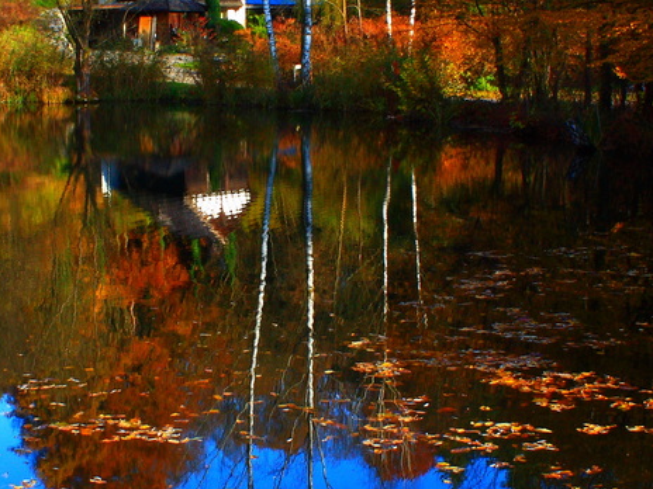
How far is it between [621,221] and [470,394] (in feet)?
27.4

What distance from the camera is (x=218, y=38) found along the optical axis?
42647mm

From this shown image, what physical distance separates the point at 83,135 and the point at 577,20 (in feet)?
45.7

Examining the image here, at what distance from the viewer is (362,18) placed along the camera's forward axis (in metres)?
43.6

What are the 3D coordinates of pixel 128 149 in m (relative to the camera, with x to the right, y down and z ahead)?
(-4.62, -2.23, 25.67)

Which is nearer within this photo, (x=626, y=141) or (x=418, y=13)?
(x=626, y=141)

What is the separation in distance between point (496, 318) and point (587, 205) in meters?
7.55

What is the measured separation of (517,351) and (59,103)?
110ft

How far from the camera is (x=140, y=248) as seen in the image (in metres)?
13.7

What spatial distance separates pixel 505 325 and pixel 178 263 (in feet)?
14.8

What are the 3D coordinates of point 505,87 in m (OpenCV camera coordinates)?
(4.94, -4.31, 29.59)

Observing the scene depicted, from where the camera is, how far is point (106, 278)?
11775 mm

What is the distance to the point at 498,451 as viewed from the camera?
674 centimetres

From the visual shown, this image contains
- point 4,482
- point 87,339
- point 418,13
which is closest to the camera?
point 4,482

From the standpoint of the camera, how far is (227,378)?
830cm

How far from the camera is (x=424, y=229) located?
15.0 m

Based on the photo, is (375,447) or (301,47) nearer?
(375,447)

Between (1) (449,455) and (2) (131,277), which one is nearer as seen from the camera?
(1) (449,455)

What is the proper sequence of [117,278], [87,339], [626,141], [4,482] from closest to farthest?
1. [4,482]
2. [87,339]
3. [117,278]
4. [626,141]

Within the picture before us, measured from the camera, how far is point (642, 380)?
8125 millimetres

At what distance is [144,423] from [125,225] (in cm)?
841

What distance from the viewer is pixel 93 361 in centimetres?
875

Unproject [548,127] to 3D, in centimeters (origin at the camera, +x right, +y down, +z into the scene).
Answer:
(560, -297, 2715)
